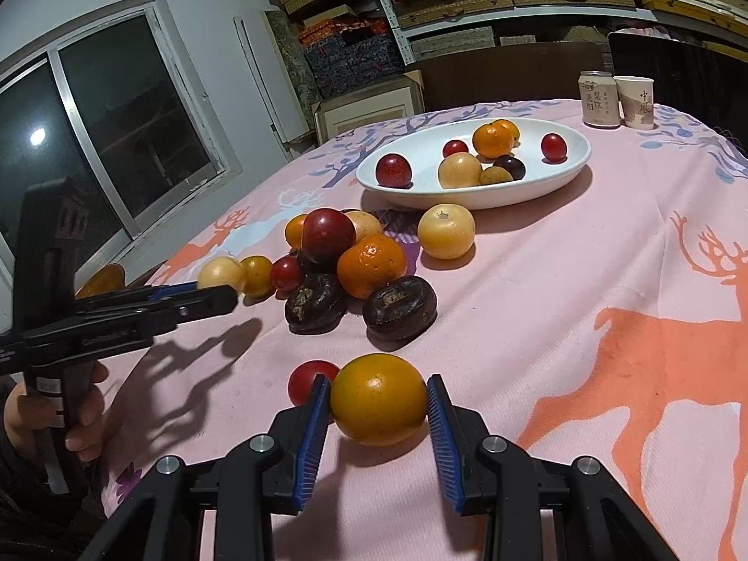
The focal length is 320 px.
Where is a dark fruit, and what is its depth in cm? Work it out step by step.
Position in the image: (399, 310)
Endpoints: (367, 328), (435, 292)
Size in the image = √((435 - 367)² + (328 - 292)²) = 77 px
True size ≈ 4.2 cm
Depth = focal length × true size / size in the image = 320 × 4.2 / 77 = 17.5 cm
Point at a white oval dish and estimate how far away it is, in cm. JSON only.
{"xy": [419, 147], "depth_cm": 39.4}
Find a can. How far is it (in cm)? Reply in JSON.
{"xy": [599, 93], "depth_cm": 31.6}
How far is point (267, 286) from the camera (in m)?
0.265
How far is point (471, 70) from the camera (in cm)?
107.8
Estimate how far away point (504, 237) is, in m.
0.226
